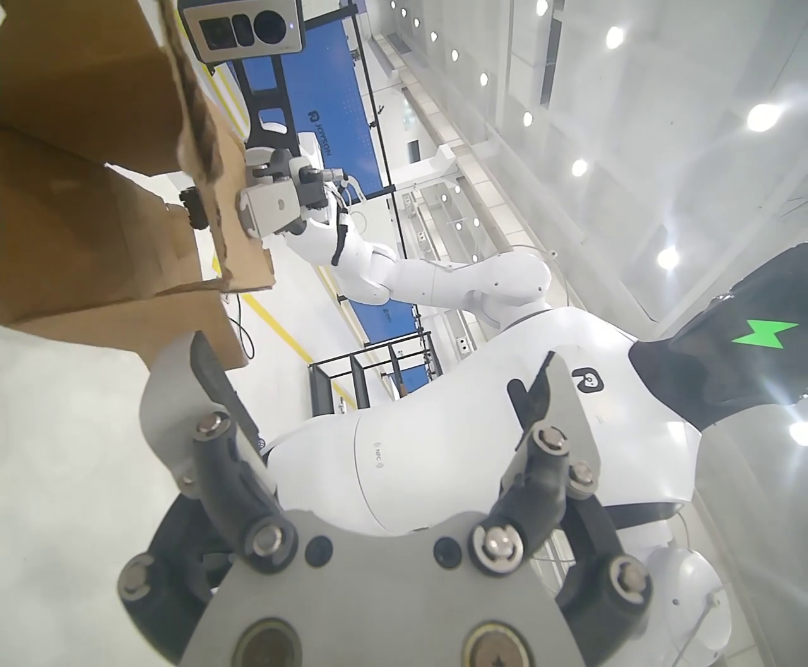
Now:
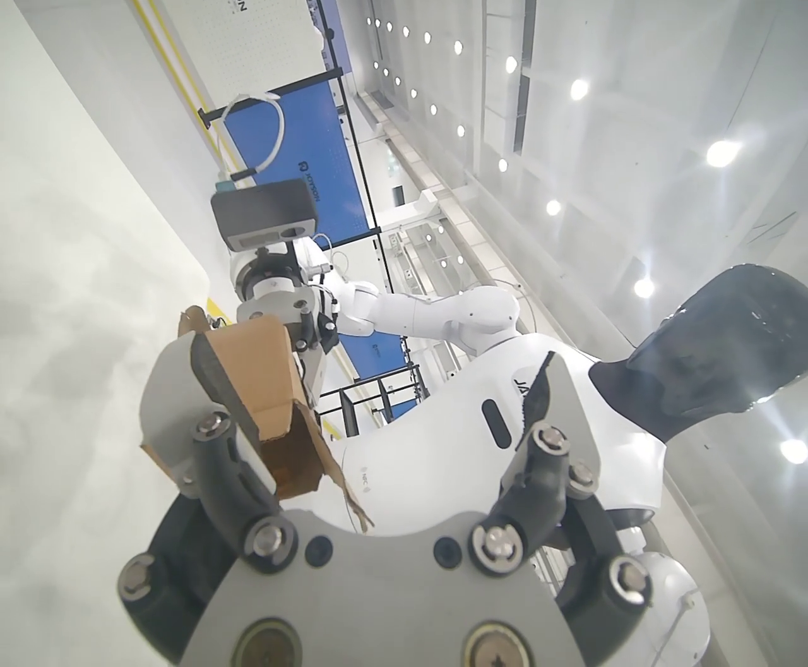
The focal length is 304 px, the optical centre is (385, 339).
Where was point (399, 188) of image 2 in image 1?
[414, 143]
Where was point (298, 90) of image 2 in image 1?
[309, 29]
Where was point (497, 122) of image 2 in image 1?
[523, 71]
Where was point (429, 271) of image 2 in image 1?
[443, 234]
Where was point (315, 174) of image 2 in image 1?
[326, 125]
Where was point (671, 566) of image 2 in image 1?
[697, 562]
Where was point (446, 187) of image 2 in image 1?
[465, 143]
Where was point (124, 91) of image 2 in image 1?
hidden
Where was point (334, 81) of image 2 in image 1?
[348, 20]
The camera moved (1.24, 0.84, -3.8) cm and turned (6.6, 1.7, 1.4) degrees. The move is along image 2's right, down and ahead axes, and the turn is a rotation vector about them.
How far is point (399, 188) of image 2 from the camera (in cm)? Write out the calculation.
In image 1: (414, 143)
Lens distortion: small
With the camera's turn undone = (414, 143) rotated by (-6.6, -1.7, -1.4) degrees = (399, 189)
Disparity in y = 189 - 188 = 1 px, too small to triangulate
Depth ≈ 649.2 cm
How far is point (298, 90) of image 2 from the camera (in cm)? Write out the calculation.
In image 1: (309, 29)
Lens distortion: too large to triangulate
Depth ≈ 229.8 cm
